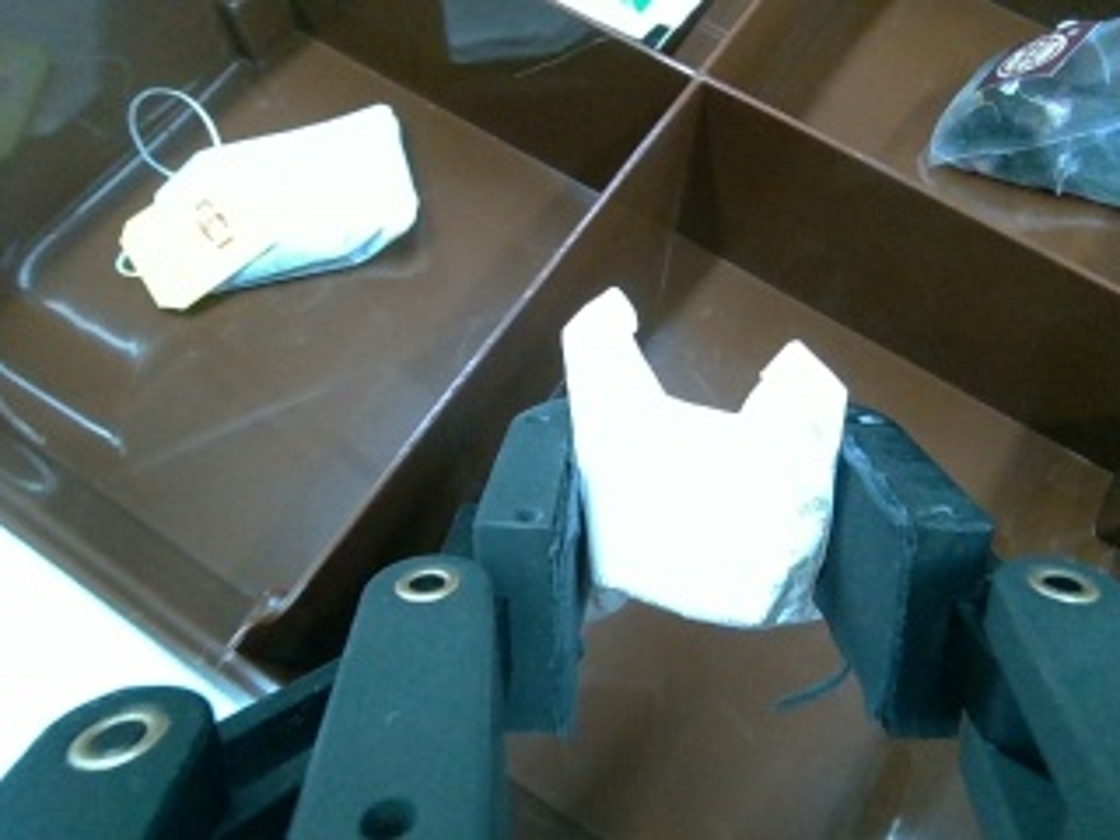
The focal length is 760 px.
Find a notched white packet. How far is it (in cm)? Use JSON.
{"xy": [281, 208], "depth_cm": 17.3}
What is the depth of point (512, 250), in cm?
18.1
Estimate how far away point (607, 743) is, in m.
0.145
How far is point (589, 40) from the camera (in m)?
0.152
